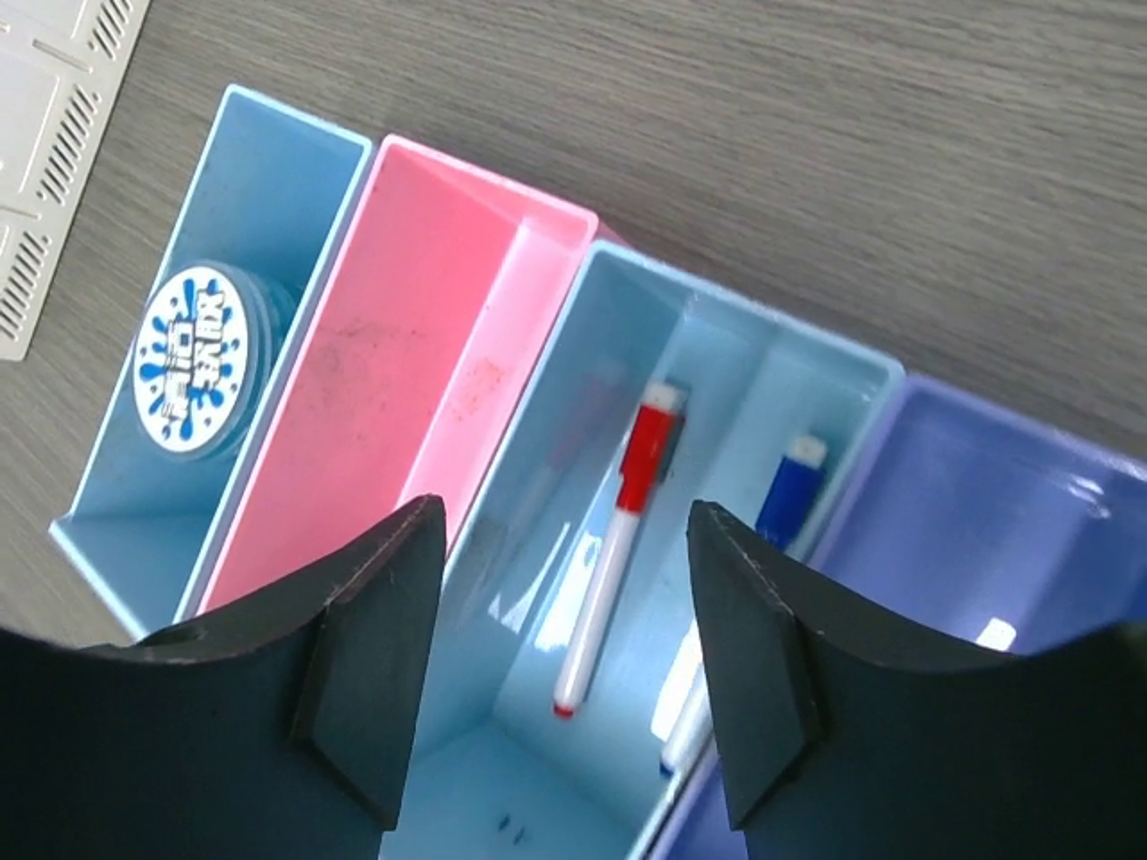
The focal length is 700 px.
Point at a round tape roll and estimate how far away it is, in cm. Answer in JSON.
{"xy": [198, 357], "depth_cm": 21.7}
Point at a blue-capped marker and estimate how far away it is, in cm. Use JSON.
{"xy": [789, 486], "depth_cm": 19.6}
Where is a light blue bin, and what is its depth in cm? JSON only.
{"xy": [744, 368], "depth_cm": 21.4}
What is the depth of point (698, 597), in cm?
13.7
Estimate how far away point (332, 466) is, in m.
0.232
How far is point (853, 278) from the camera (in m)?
0.207
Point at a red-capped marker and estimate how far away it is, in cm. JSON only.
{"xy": [619, 556], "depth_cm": 22.2}
